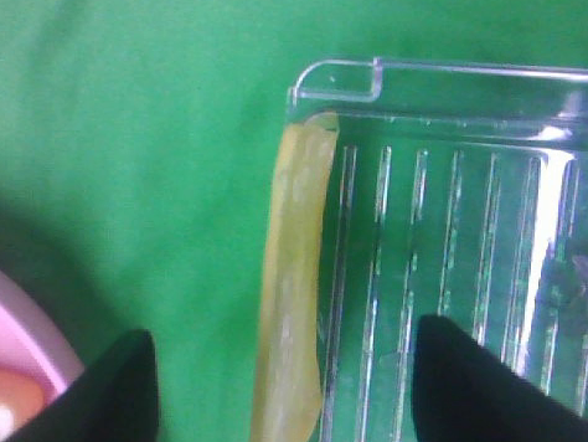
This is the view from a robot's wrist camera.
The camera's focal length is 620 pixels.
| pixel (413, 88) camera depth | 0.197 m. |
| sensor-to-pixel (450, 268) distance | 0.202 m. |
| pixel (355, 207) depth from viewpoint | 0.201 m. |
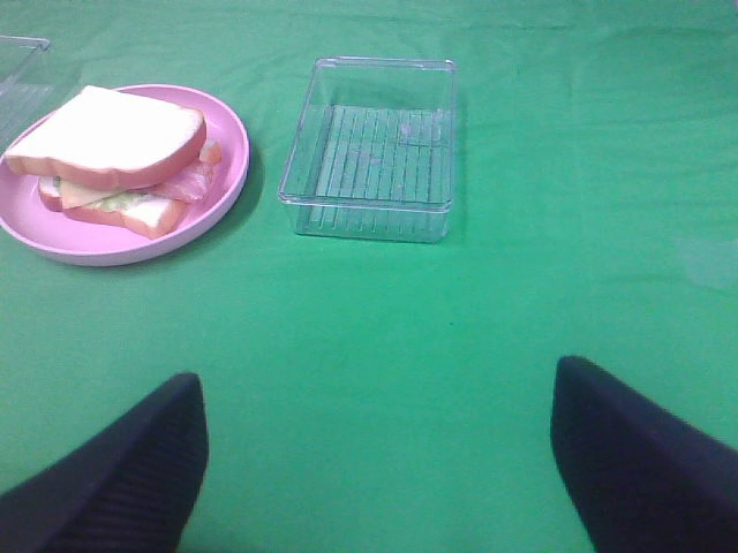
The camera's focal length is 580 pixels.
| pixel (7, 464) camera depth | 0.348 m. |
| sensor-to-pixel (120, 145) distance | 0.458 m. |
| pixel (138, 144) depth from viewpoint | 0.460 m. |
